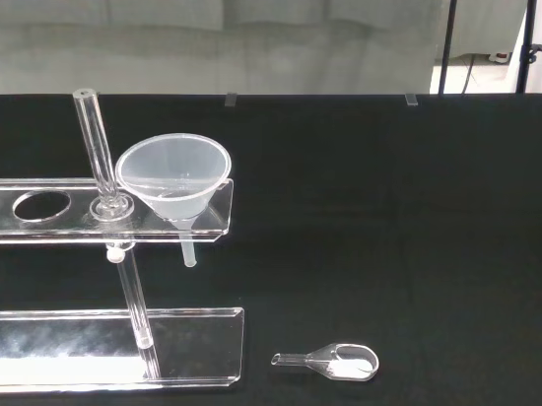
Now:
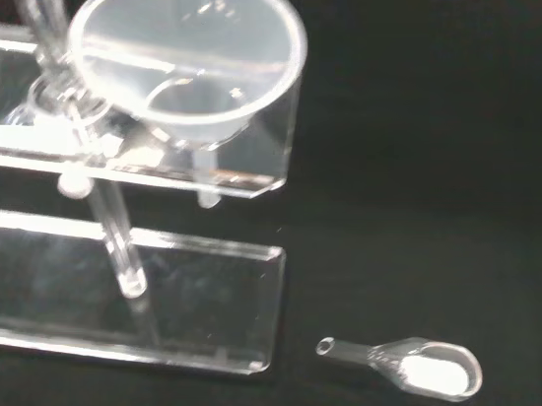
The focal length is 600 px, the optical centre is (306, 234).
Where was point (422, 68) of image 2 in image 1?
[327, 190]
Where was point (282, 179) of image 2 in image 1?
[227, 230]
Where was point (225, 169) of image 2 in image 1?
[196, 229]
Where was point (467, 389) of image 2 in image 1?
[372, 374]
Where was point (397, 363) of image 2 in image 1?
[325, 364]
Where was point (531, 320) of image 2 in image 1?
[413, 331]
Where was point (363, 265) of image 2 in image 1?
[298, 312]
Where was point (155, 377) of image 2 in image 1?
[164, 394]
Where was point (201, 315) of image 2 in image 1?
[191, 355]
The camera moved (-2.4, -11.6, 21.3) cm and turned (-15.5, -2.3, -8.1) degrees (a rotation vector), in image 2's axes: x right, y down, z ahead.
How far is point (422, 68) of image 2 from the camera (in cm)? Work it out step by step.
In image 1: (327, 190)
Lens distortion: small
Without the rotation = (327, 190) rotated by (15.5, 2.3, 8.1) degrees = (372, 25)
Disparity in x = 372 - 422 = -50 px
Pixels from centre = 372 - 306 = 66 px
Depth = (focal length * move right - pixels from centre * move ahead) / disparity = (600 * (-2.4) - 66 * 21.3) / (-50) = (-1440 - 1405.8) / (-50) = -2845.8 / (-50) = 56.9 cm
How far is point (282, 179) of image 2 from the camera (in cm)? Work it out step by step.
In image 1: (227, 230)
Lens distortion: small
Without the rotation = (227, 230) rotated by (15.5, 2.3, 8.1) degrees = (262, 54)
Disparity in y = 54 - 179 = -125 px
Pixels from centre = 54 - 234 = -180 px
Depth = (focal length * move down - pixels from centre * move ahead) / disparity = (600 * (-11.6) - (-180) * 21.3) / (-125) = (-6960 - (-3834)) / (-125) = -3126 / (-125) = 25.0 cm
